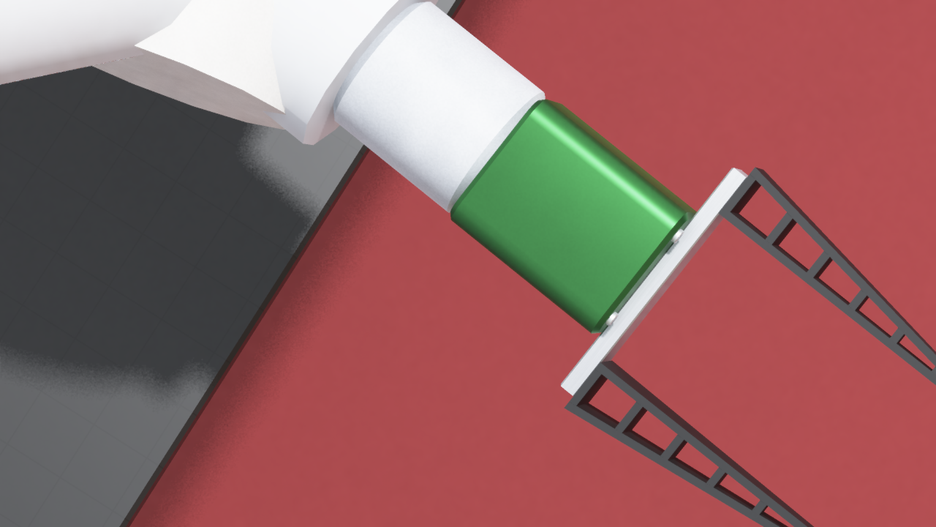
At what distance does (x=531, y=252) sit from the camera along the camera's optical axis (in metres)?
1.29

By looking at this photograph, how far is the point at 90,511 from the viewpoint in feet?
5.04

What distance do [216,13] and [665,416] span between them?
0.19 meters

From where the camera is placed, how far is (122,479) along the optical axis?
60.59 inches

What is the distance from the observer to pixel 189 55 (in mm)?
1284

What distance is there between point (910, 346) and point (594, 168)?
2.986ft

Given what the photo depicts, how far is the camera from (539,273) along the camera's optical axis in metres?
1.29

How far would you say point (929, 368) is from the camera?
4.248 feet

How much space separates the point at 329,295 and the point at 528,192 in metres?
0.88

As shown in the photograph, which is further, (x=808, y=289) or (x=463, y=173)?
(x=808, y=289)

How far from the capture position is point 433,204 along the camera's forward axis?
2170 mm

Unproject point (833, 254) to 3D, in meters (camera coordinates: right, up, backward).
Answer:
(0.117, 0.003, -1.291)

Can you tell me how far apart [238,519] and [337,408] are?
0.259 feet

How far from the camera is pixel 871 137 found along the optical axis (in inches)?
86.04

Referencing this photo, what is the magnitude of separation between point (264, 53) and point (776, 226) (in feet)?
0.57

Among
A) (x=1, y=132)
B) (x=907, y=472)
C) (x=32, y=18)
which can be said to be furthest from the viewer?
(x=907, y=472)

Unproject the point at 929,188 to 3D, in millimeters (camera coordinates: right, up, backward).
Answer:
(250, 41, -2184)

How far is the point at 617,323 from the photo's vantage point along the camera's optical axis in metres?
1.30

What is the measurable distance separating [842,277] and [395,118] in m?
0.90

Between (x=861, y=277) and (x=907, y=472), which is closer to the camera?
(x=861, y=277)

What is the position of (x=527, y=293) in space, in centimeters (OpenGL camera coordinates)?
(3.2, -1.6, -216.8)

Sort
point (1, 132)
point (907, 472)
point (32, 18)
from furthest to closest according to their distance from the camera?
point (907, 472) → point (1, 132) → point (32, 18)

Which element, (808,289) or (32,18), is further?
(808,289)
